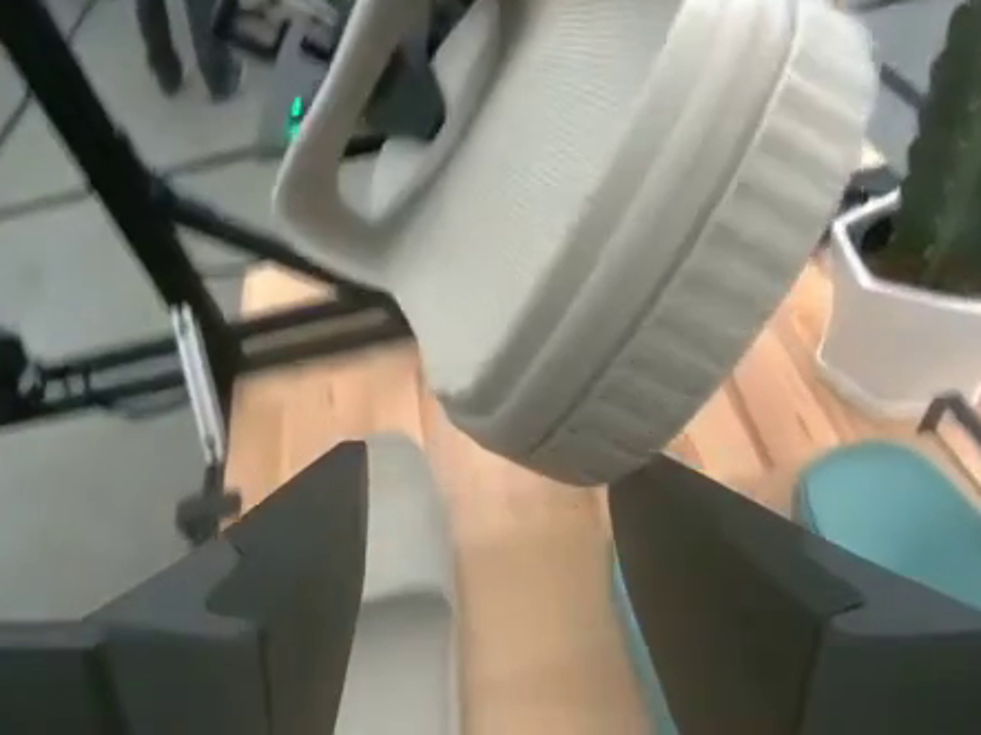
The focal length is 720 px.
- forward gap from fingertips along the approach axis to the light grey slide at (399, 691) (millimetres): 178
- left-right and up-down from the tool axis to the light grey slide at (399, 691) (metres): 0.027 left / 0.235 down
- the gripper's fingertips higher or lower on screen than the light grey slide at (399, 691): higher
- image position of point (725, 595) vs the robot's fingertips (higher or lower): lower
